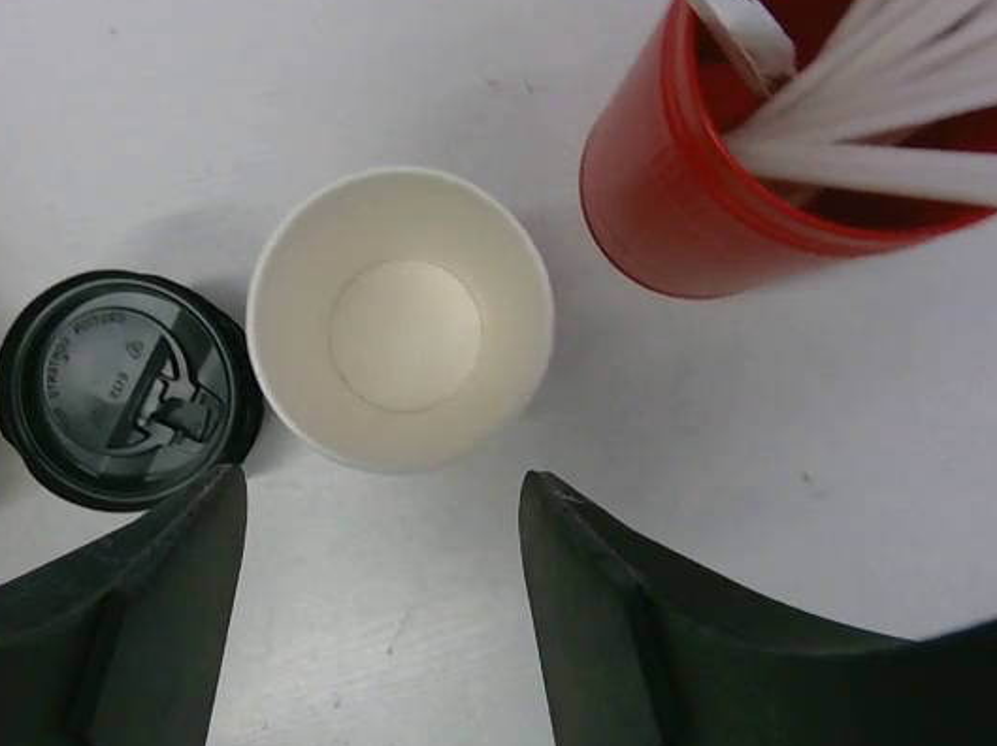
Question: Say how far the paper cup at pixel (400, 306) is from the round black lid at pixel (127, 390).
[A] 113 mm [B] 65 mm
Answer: A

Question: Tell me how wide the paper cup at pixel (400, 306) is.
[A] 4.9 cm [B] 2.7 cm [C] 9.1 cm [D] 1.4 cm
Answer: C

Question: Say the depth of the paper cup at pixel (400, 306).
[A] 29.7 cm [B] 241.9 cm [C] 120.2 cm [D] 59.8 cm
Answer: A

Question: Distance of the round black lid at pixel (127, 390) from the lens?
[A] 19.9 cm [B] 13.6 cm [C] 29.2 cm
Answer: C

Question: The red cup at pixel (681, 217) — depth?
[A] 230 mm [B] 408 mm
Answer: A

